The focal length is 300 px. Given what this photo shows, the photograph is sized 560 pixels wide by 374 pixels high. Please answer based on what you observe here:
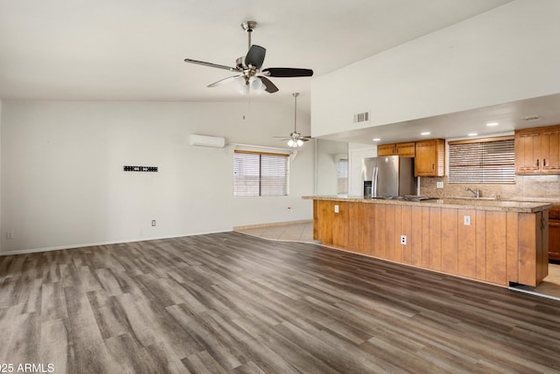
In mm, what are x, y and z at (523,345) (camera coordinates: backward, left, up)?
(-2182, -1789, -1167)

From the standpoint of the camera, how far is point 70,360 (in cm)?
205

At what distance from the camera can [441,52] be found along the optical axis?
12.3 feet

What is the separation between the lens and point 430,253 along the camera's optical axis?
412 centimetres

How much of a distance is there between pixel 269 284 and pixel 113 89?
4.13 meters

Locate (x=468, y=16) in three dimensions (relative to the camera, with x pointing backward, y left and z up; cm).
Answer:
(-342, -214, 194)

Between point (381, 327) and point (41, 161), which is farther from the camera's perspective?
point (41, 161)

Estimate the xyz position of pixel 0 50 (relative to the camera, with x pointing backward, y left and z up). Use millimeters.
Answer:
(-3063, 2812, 1379)

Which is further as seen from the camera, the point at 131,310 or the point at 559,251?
the point at 559,251

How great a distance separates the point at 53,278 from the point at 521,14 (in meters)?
6.19

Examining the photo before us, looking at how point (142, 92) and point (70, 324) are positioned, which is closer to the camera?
point (70, 324)

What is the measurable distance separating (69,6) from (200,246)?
423 cm

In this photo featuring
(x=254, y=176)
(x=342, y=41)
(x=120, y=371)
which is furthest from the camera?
(x=254, y=176)

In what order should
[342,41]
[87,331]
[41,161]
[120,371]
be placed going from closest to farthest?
1. [120,371]
2. [87,331]
3. [342,41]
4. [41,161]

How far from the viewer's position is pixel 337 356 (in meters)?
2.07

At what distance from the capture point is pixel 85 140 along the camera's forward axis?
19.2 feet

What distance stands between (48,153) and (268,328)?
542cm

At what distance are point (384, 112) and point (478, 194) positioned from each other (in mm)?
2722

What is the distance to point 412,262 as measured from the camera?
4322 mm

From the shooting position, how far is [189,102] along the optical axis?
23.0 ft

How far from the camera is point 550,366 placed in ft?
6.37

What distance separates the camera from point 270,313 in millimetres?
2767

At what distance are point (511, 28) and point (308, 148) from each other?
21.0 feet
